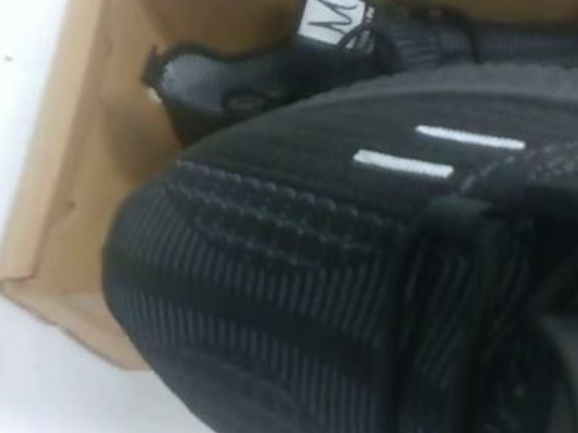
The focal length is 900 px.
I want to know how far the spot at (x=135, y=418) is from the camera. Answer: 502 millimeters
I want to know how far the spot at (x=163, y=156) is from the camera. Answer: 548 millimeters
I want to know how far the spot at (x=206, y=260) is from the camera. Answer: 168 millimeters
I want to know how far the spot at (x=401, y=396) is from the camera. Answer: 139 millimeters
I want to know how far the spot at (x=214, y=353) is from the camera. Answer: 166 millimeters
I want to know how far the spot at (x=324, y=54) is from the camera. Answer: 443 millimeters
